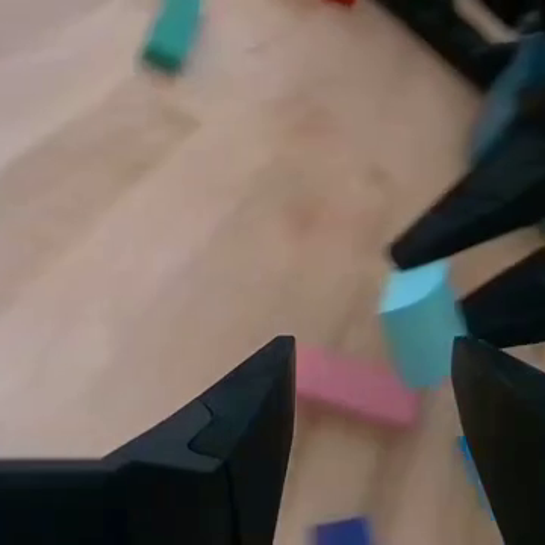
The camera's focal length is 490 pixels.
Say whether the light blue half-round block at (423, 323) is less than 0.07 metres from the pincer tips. yes
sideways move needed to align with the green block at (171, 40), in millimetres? Estimate: 107 millimetres left.
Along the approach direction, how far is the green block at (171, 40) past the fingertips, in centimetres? About 24.1 centimetres along the axis.
